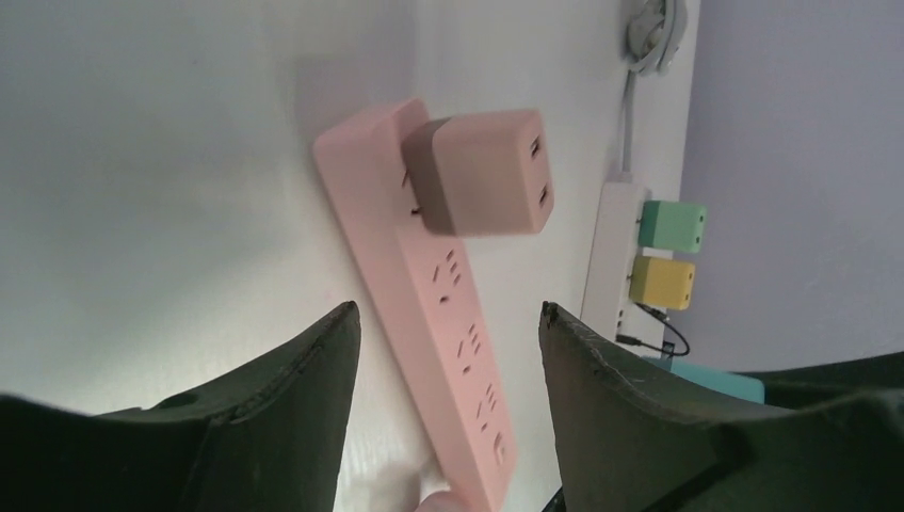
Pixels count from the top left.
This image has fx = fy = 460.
Input: How long is a straight line from the fingertips to the pink power strip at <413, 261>, in centimetres? Leave out the unit.
Output: 3.6
Input: Distance the end effector must still advance to draw even with the plug at <475, 157>, in centimetres? Leave out the unit.
Output: 4.0
Input: The plug at <475, 157> sideways from the fingers: how far, in centimetres?
Output: 0.9 to the right
